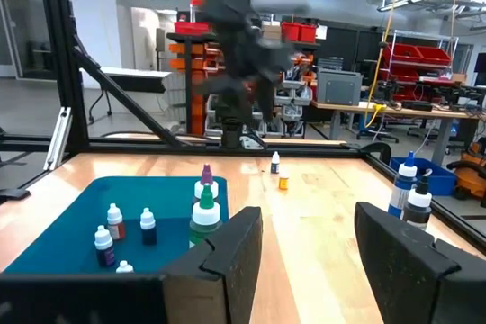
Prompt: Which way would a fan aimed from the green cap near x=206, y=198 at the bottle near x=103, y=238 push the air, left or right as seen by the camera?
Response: left

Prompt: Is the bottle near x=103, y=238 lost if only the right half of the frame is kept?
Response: yes

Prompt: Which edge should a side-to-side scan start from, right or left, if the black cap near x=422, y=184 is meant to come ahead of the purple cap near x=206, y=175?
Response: right

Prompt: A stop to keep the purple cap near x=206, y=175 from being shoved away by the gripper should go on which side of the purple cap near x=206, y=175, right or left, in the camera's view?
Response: left

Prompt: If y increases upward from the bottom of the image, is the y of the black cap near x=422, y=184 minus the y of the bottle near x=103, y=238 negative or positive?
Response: positive

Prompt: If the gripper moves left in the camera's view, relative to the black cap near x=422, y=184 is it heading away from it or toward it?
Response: away from it

